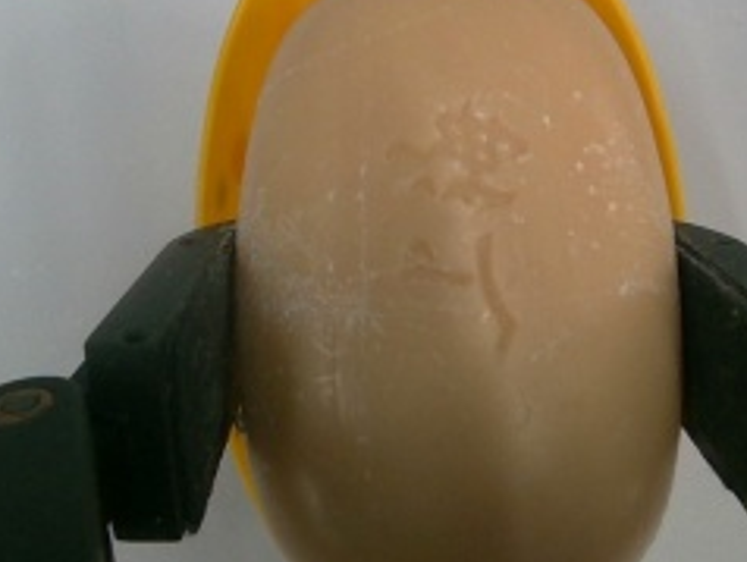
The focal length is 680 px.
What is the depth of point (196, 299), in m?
0.076
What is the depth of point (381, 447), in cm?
7.2
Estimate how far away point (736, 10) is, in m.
0.167
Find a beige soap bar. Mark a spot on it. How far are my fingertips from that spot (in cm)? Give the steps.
Where the fingertips would meet: pixel (448, 274), depth ≈ 11.2 cm
Beige soap bar: pixel (456, 268), depth ≈ 7.1 cm
Ahead = object depth - fingertip depth = 7.1 - 11.2 = -4.1 cm
Right of the fingertips ≈ -0.2 cm
Down from the fingertips ≈ -0.3 cm
Total distance = sqrt(ahead^2 + right^2 + down^2) = sqrt((-4.1)^2 + (-0.2)^2 + (-0.3)^2) = 4.1 cm
